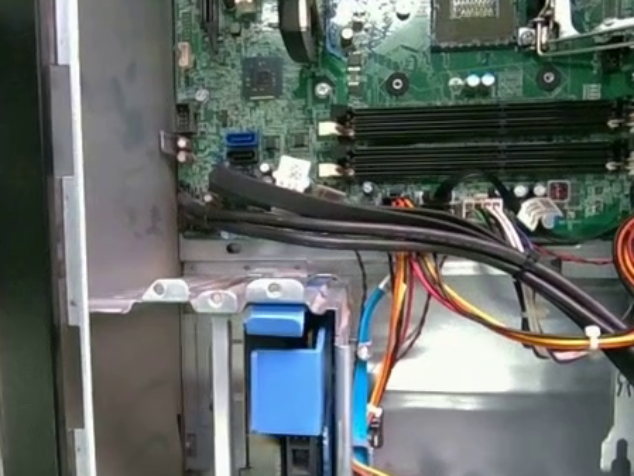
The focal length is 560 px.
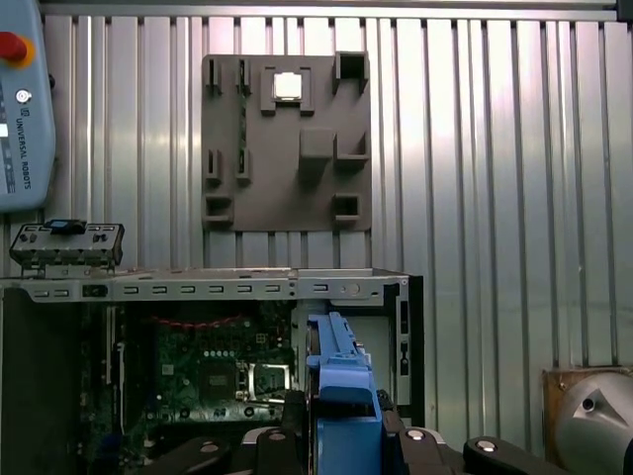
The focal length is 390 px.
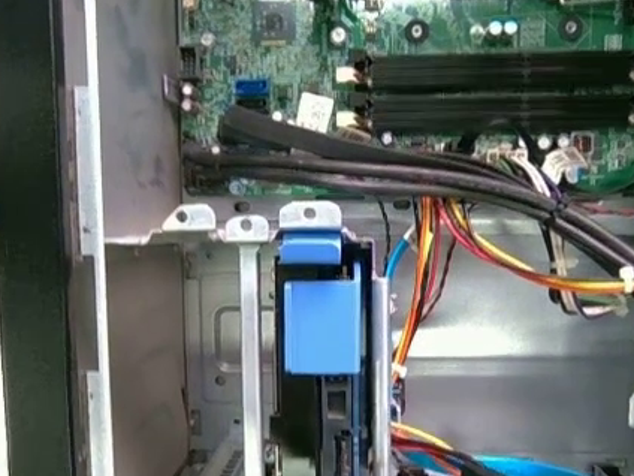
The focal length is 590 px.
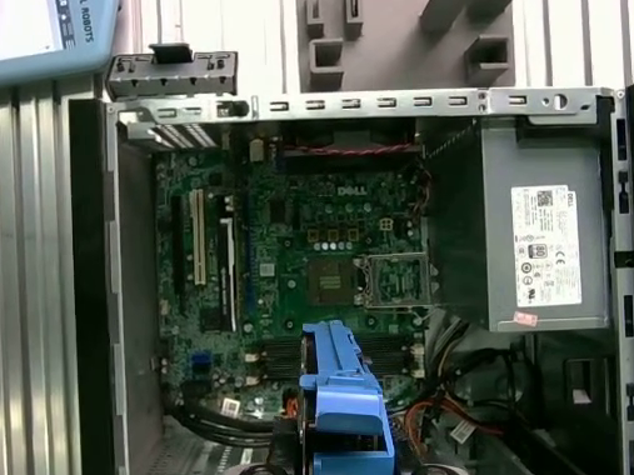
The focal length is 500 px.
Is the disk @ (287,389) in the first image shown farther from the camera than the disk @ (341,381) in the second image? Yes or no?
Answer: yes
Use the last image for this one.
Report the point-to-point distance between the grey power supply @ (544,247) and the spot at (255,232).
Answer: about 9.6 inches
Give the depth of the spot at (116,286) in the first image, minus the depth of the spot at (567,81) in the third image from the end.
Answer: -10.7 inches
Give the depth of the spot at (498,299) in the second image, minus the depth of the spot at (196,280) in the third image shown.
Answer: 6.6 inches
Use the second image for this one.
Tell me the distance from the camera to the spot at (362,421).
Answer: about 5.0 inches
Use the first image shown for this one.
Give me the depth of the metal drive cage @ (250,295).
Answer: about 6.5 inches
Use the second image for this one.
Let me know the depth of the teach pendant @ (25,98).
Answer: about 17.0 inches
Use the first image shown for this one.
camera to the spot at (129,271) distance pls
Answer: about 9.8 inches
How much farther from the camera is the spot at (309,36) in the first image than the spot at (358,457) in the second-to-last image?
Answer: 3.5 inches
